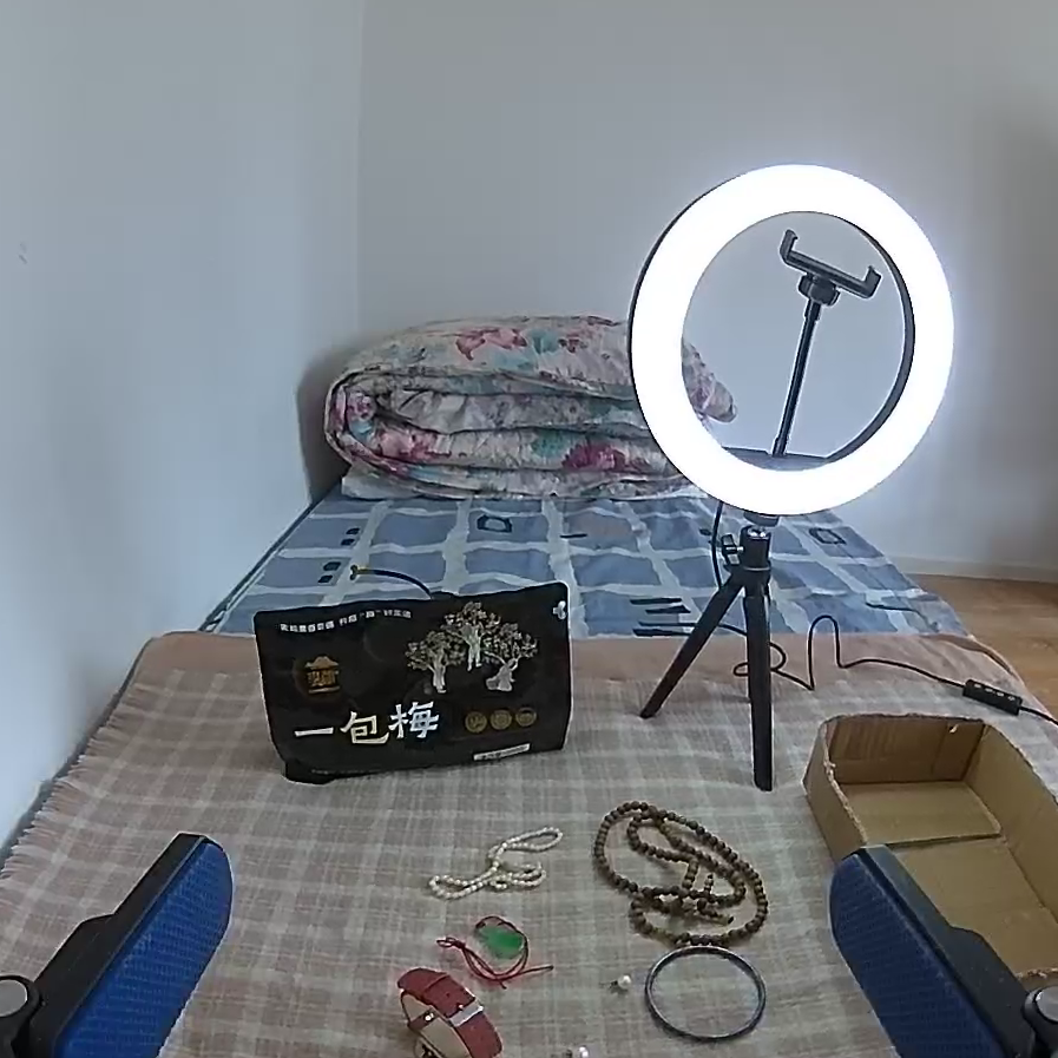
Input: The left gripper takes the red watch and the right gripper takes the black snack bag near (418, 695), both held across their width. Which gripper is closed further, right arm or left arm?
Output: Left arm
Input: Would placing the red watch require less free space than placing the black snack bag near (418, 695)?
Output: Yes
